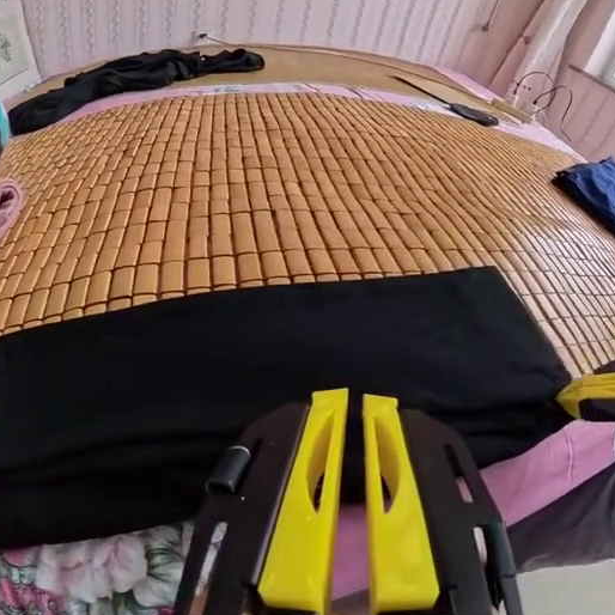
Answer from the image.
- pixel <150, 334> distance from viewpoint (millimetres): 276
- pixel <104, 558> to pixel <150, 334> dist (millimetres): 181
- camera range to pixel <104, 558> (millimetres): 177
